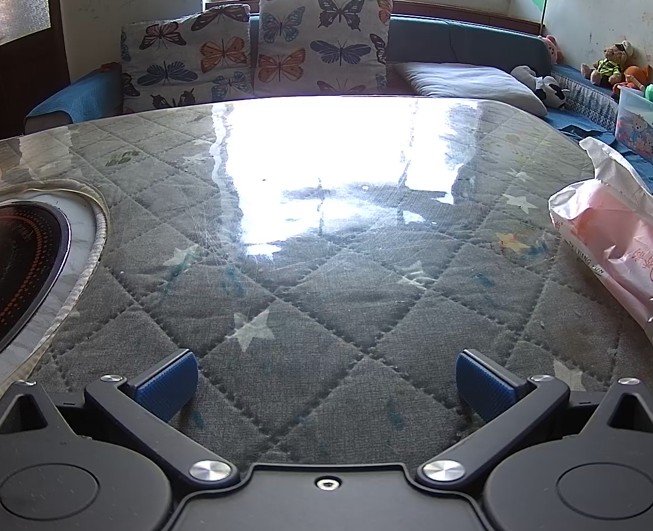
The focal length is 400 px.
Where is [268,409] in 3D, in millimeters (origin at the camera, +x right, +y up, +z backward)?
(-22, -55, -145)

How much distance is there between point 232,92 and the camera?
5.340 ft

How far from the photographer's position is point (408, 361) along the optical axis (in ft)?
0.536

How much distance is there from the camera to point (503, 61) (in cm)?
180.9

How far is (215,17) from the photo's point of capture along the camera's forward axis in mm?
1477

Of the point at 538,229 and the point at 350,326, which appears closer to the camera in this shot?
the point at 350,326

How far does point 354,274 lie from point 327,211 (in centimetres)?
6.5

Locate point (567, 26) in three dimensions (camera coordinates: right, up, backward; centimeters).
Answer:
(146.0, 143.2, -176.8)

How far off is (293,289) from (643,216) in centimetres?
20.7

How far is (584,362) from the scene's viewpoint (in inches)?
6.18

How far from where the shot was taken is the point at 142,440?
0.062 metres

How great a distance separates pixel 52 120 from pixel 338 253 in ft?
4.495

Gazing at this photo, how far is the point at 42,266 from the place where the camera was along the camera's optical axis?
21.8cm

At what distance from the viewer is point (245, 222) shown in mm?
248

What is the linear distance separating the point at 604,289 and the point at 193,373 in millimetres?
223

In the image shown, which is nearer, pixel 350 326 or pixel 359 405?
pixel 359 405

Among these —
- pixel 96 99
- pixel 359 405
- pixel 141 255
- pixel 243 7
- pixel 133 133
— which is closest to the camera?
pixel 359 405

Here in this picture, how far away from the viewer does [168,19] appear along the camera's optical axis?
160.2cm

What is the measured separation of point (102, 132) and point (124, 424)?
0.458 meters

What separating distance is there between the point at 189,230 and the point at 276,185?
7.7 cm

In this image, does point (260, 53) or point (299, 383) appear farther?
point (260, 53)

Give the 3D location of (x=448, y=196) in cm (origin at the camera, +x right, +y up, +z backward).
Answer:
(8.9, 5.0, -27.9)

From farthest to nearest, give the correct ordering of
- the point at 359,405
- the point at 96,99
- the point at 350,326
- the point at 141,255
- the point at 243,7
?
1. the point at 243,7
2. the point at 96,99
3. the point at 141,255
4. the point at 350,326
5. the point at 359,405
